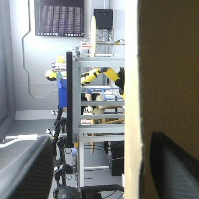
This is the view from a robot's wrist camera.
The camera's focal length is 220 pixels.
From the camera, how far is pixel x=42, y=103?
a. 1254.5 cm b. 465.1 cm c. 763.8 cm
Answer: b.
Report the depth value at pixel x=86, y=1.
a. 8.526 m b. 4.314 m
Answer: b.
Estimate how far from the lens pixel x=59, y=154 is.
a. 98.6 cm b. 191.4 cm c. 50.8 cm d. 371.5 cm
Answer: b.
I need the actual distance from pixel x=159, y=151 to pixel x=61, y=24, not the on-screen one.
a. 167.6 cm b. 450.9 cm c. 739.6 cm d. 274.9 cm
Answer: b.
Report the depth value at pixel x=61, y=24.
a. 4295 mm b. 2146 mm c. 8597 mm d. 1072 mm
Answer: a.
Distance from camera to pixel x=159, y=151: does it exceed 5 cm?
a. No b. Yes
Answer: b.
